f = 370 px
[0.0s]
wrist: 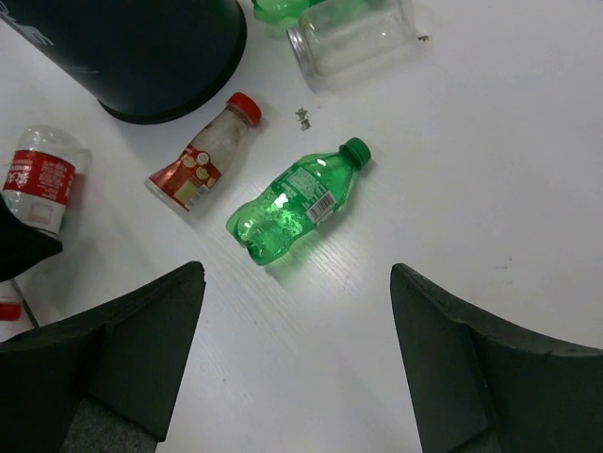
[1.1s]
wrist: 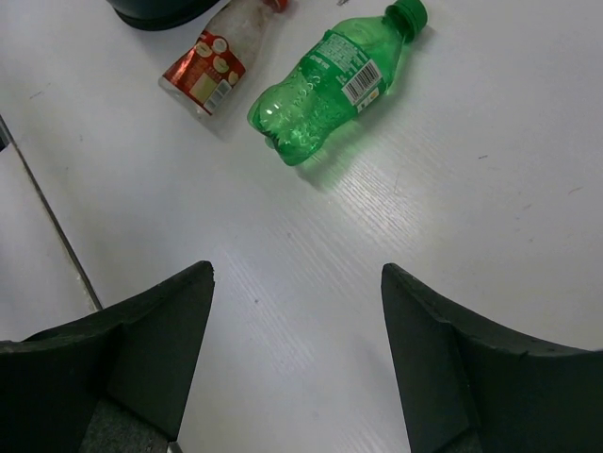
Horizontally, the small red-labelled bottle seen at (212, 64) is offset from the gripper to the left.
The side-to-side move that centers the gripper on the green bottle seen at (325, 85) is 1.6 cm right.
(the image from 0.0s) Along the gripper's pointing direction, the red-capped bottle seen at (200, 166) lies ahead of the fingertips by 21.1 cm.
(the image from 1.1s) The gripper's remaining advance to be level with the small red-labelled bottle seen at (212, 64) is 23.3 cm.
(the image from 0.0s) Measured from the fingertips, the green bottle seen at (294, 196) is 19.5 cm away.
